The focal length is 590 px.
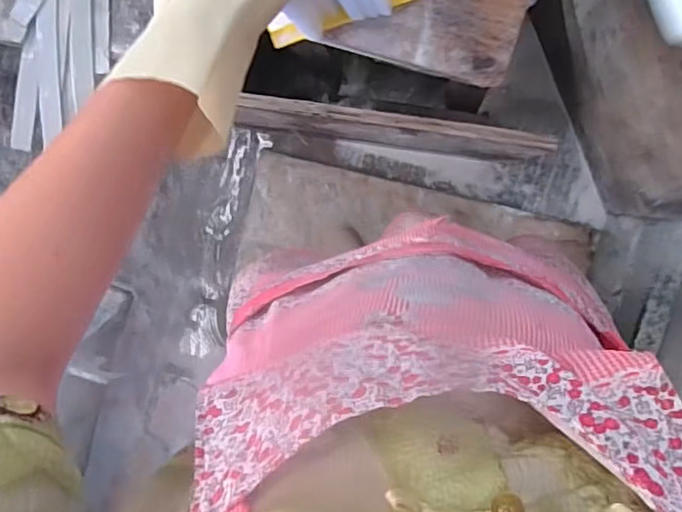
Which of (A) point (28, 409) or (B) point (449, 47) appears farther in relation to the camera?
(B) point (449, 47)

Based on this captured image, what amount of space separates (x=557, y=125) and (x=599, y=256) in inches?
10.88

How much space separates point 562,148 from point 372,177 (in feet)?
1.243

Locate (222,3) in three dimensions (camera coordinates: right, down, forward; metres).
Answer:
(-0.058, -0.125, 0.280)

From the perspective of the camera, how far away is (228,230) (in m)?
1.272

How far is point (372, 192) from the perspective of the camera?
1.192 metres

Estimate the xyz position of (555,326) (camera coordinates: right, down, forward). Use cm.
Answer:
(13.2, 4.2, 36.7)

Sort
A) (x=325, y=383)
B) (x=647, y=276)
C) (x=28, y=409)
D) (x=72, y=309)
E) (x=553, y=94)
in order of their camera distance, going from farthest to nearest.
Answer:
(x=553, y=94) > (x=647, y=276) > (x=72, y=309) > (x=28, y=409) > (x=325, y=383)

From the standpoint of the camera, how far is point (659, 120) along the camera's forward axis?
2.606 feet

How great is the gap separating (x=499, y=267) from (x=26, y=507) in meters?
0.346

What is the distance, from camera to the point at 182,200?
1.282m

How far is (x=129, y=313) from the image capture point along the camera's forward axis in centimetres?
130.7

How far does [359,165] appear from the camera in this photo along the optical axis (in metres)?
1.206

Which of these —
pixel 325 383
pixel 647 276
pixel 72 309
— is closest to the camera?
pixel 325 383

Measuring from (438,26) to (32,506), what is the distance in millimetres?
382

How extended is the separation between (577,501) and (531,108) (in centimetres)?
107.2

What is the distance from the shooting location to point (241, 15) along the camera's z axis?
285mm

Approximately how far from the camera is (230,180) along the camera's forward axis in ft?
4.114

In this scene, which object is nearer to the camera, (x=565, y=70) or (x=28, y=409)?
(x=28, y=409)

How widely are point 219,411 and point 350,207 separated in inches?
38.80

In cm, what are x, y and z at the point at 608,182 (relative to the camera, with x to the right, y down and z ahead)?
(49.5, -14.0, 108.2)

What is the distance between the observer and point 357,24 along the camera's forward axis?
43.1 cm

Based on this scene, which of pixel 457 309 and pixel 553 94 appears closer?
pixel 457 309
